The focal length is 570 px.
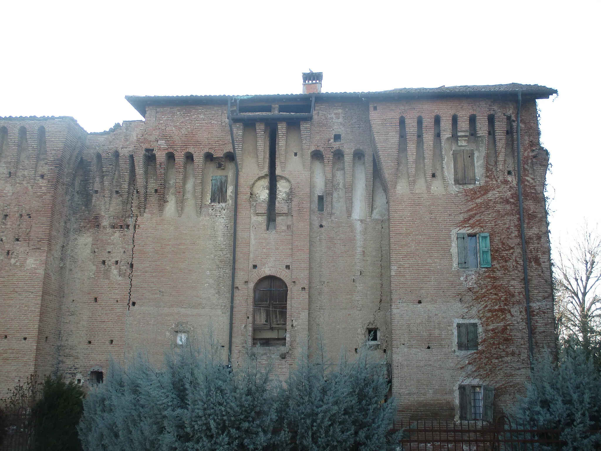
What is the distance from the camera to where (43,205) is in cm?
1888

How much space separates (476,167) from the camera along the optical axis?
59.1 ft

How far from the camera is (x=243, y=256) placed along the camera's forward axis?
1823 cm

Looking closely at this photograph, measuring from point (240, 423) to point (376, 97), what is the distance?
11213mm

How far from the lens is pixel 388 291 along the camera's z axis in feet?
58.7

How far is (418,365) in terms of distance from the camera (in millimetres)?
16547

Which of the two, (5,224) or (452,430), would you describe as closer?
(452,430)

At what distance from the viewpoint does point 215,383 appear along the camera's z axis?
1153 cm

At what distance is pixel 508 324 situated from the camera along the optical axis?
54.5 ft

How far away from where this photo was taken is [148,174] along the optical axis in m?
19.7

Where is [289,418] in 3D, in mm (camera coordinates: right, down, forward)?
(-218, 3917, 11570)

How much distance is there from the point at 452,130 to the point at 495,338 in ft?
21.5

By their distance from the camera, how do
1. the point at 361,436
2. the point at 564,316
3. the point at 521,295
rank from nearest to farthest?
the point at 361,436 < the point at 521,295 < the point at 564,316

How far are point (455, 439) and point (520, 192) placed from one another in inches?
331

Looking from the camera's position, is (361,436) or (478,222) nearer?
(361,436)

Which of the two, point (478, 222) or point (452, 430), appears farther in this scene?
point (478, 222)

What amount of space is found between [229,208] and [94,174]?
5.16 metres

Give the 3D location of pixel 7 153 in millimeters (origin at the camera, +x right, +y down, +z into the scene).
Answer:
(-9974, -2455, 19391)

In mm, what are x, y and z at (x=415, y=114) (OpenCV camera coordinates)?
(3678, -3537, 18172)

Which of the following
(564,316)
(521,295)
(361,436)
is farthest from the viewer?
(564,316)

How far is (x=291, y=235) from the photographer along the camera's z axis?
18359 mm

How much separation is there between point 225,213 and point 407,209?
19.5 ft

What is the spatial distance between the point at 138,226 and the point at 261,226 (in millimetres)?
4250
